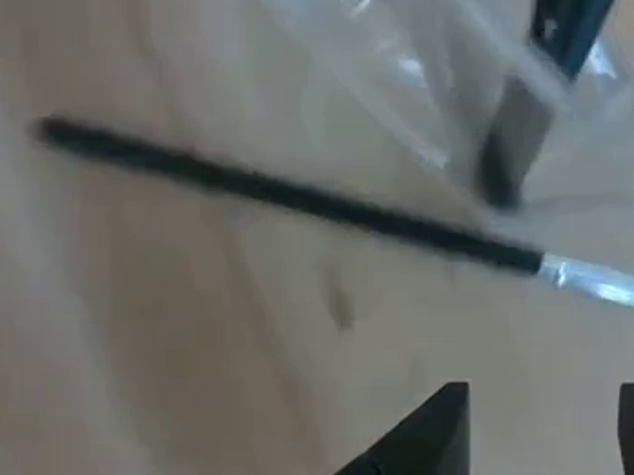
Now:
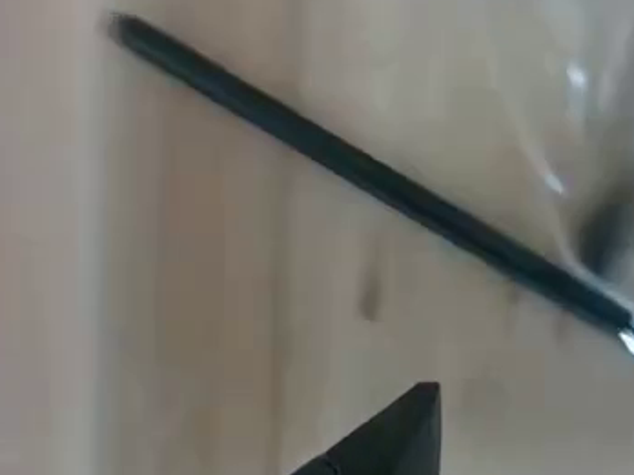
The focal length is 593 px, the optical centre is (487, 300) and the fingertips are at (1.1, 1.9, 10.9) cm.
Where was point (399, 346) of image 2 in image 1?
[385, 345]
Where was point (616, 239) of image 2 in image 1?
[508, 177]
